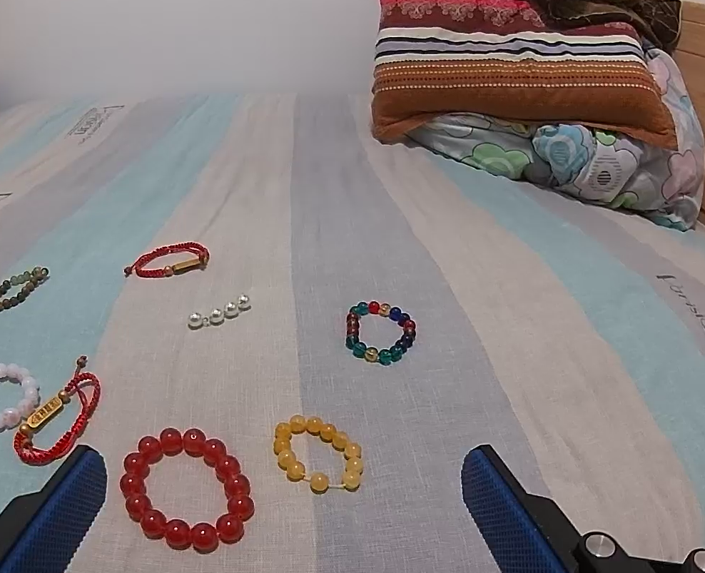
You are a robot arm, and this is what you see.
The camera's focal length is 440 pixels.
Prompt: Which of these two is further from the camera: the spot at pixel (61, 523), the spot at pixel (329, 53)?
Response: Probably the spot at pixel (329, 53).

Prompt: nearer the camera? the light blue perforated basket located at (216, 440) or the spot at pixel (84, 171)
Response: I can't see the light blue perforated basket here.

Prompt: Depth to the spot at pixel (539, 452), please. [millimetres]
Response: It's about 253 mm away.

Prompt: Need depth of the blanket located at (521, 72) from the camera. [millimetres]
Response: Somewhere near 757 mm.

